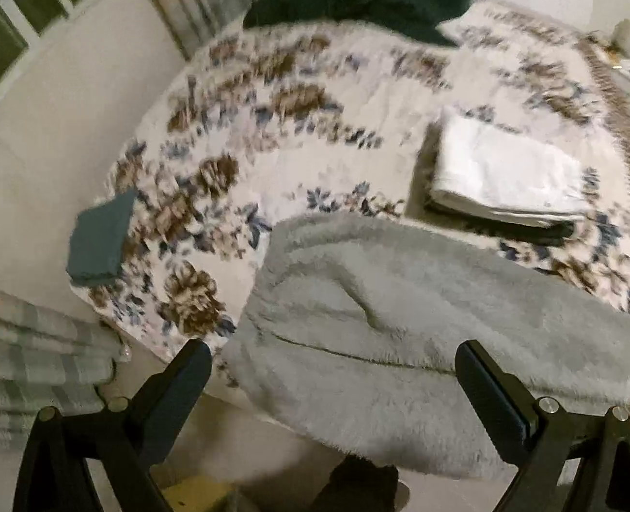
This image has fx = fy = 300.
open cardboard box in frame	nope
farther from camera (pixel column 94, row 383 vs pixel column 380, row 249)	pixel column 94, row 383
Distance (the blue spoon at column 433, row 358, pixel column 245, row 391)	blue spoon not visible
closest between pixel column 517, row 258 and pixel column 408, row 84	pixel column 517, row 258
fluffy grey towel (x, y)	column 406, row 327
